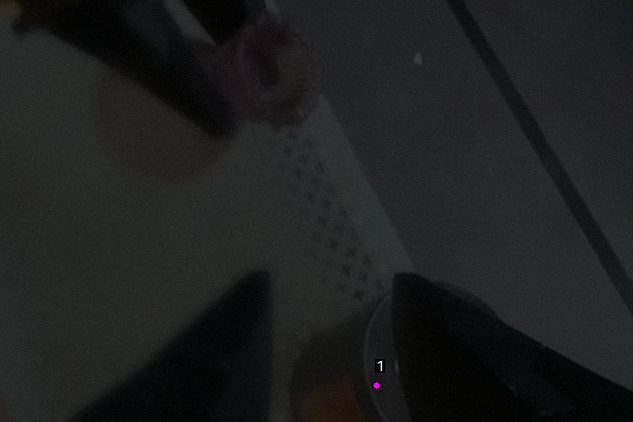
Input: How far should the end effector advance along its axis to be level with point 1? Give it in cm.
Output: About 9.4 cm.
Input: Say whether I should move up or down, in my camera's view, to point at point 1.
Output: Down.
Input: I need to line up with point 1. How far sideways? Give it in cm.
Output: Right: 2.4 cm.
